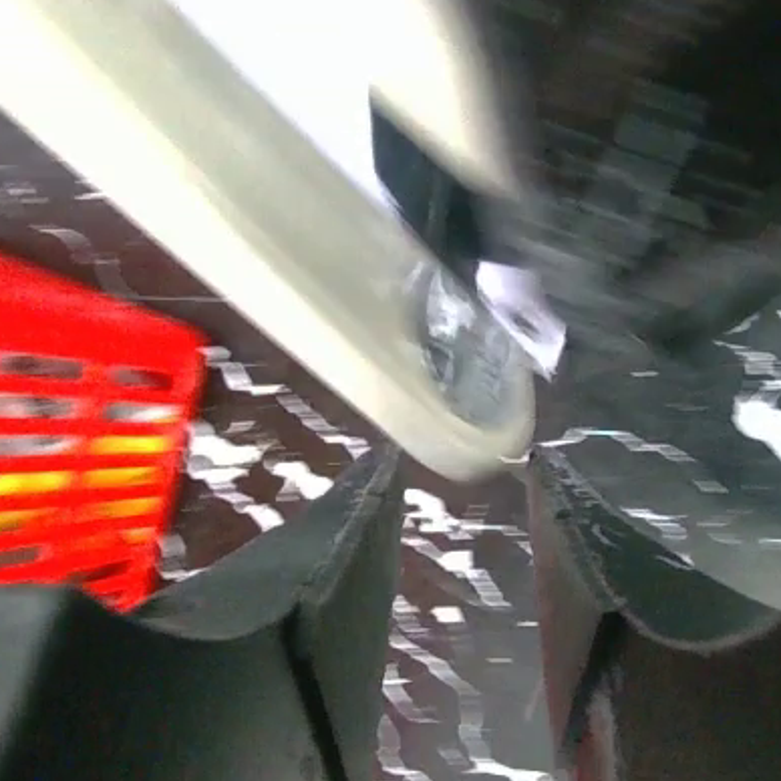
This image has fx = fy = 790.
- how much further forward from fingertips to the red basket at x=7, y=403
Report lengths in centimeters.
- Around 8.3 centimeters
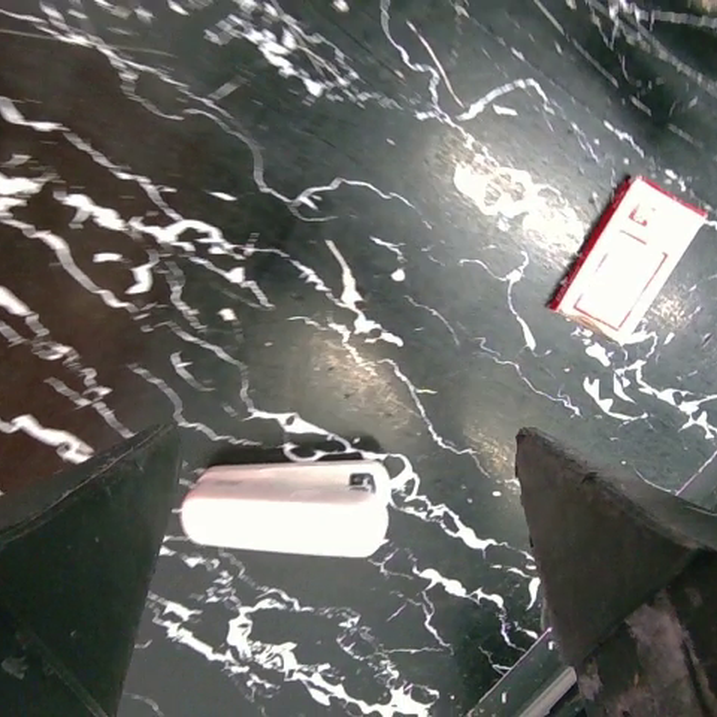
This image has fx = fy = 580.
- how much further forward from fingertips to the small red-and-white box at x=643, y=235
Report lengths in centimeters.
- Around 14.2 centimeters
